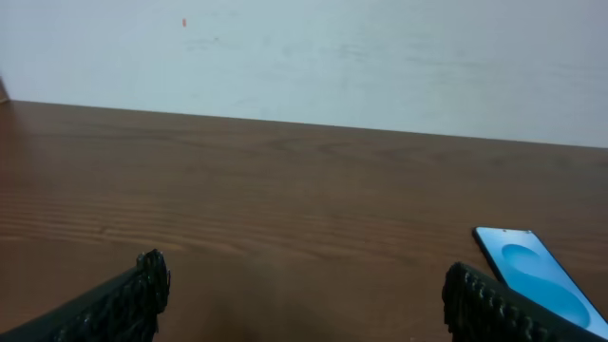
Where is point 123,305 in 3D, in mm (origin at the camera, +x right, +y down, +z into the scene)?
(-47, 35, 79)

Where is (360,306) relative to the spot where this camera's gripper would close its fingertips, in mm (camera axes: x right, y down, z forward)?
(50, 88, 183)

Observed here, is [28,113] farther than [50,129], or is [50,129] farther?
[28,113]

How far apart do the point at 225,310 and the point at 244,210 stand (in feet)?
0.439

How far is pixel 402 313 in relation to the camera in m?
0.275

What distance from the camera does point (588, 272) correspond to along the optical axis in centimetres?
33.6

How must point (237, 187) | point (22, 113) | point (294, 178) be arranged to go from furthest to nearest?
point (22, 113), point (294, 178), point (237, 187)

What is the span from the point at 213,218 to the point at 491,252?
0.316 meters

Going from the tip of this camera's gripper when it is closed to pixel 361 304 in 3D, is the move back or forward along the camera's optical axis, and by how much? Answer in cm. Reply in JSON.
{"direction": "forward", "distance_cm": 18.5}

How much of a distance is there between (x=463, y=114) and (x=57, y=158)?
0.694 metres

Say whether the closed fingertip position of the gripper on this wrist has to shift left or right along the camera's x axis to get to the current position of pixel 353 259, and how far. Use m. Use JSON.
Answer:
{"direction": "right", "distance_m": 0.051}

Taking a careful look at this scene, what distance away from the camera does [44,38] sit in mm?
540

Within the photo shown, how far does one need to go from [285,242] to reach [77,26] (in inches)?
21.07

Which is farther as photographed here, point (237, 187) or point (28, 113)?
point (28, 113)

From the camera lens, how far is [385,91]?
0.584 meters

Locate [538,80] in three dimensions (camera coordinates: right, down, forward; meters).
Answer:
(0.435, -0.171, 0.572)

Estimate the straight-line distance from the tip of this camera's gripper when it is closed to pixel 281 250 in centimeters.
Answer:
23.8

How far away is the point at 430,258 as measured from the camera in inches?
13.15

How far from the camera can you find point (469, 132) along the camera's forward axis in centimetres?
62.6

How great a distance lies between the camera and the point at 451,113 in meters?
0.606

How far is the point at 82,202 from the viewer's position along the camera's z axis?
0.363 m

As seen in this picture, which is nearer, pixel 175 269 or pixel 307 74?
pixel 175 269

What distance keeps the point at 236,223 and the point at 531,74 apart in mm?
592

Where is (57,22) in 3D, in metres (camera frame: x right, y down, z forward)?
(-0.430, -0.258, 0.528)

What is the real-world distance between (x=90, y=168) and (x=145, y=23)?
0.894 ft

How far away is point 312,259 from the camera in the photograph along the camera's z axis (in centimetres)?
31.9

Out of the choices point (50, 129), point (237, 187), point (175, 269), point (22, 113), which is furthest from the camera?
point (22, 113)
